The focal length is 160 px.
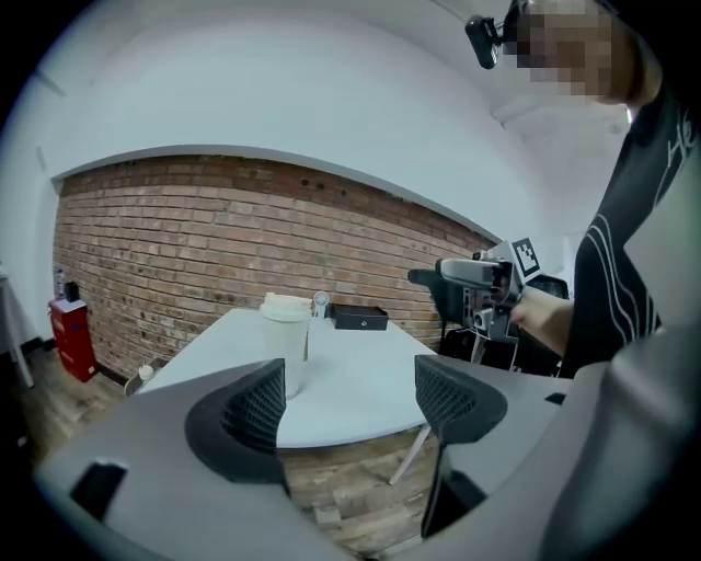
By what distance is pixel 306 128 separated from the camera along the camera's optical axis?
52.5cm

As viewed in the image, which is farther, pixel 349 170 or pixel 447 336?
pixel 447 336

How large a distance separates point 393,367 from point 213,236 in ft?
2.869

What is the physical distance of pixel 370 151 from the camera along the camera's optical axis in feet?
2.031

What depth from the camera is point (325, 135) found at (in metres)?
0.554

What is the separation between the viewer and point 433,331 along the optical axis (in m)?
1.022

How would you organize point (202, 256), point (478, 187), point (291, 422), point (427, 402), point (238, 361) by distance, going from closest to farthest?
point (427, 402)
point (291, 422)
point (238, 361)
point (202, 256)
point (478, 187)

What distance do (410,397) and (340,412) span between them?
0.546ft

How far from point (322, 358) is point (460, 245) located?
1.118m

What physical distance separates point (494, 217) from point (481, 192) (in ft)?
0.718

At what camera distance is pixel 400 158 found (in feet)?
2.176

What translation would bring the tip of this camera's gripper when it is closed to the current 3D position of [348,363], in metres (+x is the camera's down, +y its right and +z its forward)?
(0.179, -0.015, 0.324)

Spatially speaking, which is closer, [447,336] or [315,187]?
[315,187]

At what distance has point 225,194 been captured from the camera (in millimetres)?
585

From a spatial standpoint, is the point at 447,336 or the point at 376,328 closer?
the point at 376,328

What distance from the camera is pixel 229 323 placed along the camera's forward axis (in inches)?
19.84

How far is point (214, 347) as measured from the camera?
350 millimetres

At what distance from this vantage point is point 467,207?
0.825 meters

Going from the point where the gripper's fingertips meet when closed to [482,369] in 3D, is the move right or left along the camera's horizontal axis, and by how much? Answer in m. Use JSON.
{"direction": "right", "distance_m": 0.050}

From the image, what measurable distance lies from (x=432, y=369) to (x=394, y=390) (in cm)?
34.6

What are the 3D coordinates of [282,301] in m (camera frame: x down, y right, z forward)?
(0.034, -0.110, 0.251)

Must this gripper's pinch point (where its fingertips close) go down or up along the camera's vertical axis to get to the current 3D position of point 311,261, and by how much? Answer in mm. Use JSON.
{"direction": "up", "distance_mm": 141}

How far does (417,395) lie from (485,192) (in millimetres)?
1368

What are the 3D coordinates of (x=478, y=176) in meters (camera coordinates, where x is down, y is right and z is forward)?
(-0.694, 0.849, 0.838)

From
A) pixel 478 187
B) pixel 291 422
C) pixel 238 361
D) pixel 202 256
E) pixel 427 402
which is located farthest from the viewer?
pixel 478 187

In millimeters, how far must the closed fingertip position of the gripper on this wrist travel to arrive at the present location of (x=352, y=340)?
501

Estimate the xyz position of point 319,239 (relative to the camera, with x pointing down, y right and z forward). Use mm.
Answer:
(-189, -147, 741)
